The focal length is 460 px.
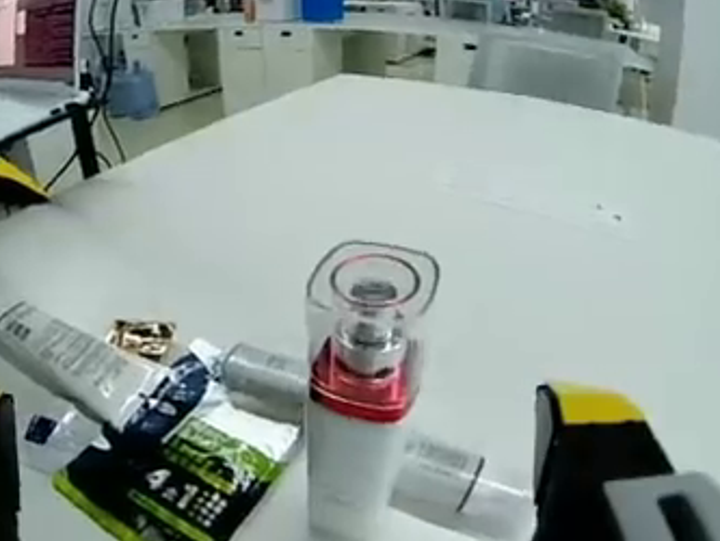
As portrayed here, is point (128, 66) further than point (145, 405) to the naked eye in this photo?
Yes

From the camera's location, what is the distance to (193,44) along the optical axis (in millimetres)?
3314

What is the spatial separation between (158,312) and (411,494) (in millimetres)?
253

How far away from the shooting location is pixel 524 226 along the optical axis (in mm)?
492

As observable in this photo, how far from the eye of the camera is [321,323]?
14.7 centimetres

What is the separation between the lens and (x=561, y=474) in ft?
0.26

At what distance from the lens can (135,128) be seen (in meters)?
2.96

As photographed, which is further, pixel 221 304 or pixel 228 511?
pixel 221 304

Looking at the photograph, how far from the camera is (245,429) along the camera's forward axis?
27.0cm

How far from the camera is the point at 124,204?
0.52 metres

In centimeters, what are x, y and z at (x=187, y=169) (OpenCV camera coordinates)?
(-24.7, -14.2, 60.8)

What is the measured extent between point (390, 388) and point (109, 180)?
59.0cm

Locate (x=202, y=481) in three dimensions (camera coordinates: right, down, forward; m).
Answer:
(-0.084, 0.126, 0.234)

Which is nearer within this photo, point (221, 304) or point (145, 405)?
point (145, 405)

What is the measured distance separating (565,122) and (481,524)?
2.700 feet

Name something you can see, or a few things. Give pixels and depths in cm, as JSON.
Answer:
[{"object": "table", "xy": [628, 304], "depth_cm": 37.7}]

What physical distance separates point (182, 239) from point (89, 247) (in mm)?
107

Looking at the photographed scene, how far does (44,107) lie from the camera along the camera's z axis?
1.536 ft
